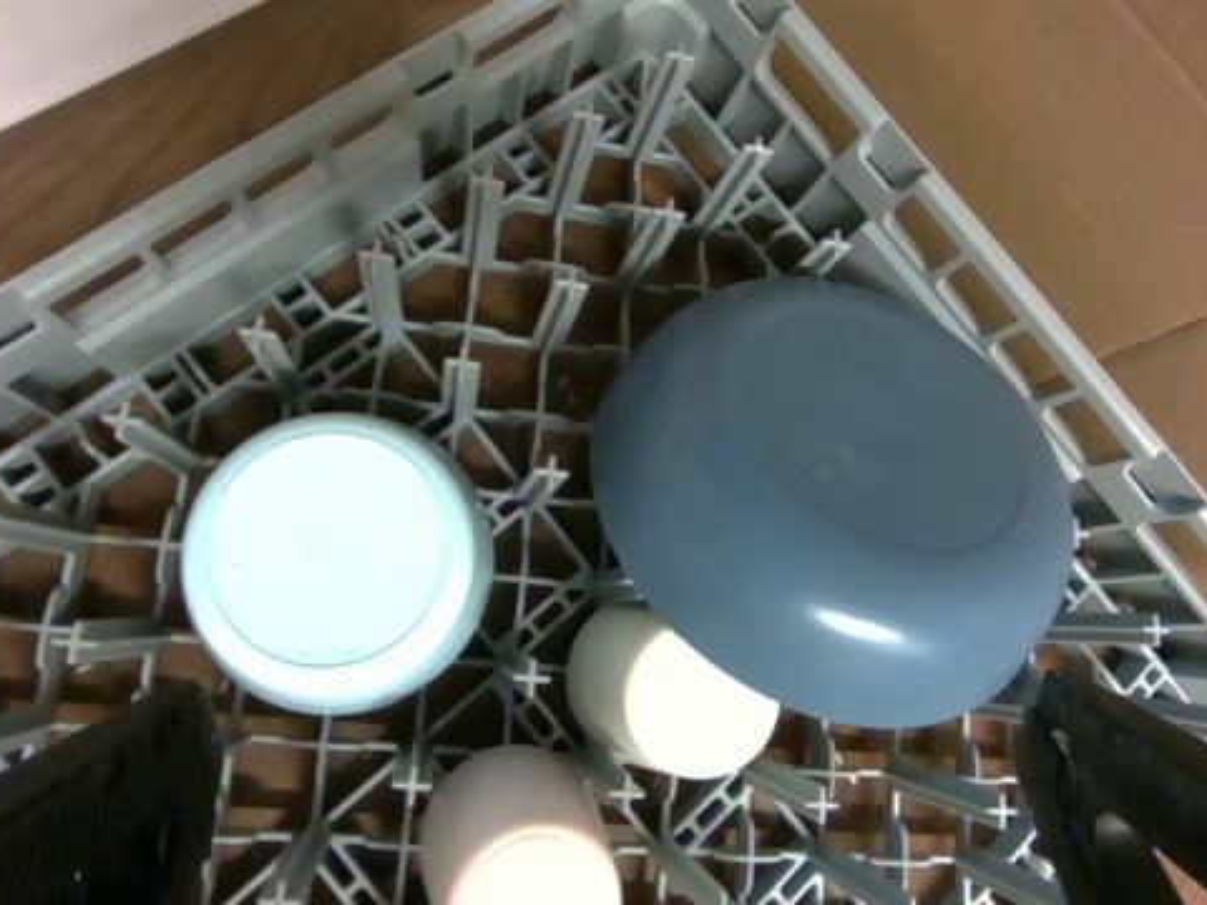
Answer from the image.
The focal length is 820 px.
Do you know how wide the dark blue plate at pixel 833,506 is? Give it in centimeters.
18.1 cm.

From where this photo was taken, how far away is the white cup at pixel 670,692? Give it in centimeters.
28.4 cm.

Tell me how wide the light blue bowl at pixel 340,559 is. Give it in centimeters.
10.2 cm.

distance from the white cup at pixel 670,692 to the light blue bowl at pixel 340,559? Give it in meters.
0.123 m.

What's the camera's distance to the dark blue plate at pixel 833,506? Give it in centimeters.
27.9 cm.

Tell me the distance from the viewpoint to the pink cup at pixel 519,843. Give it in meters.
0.260 m.

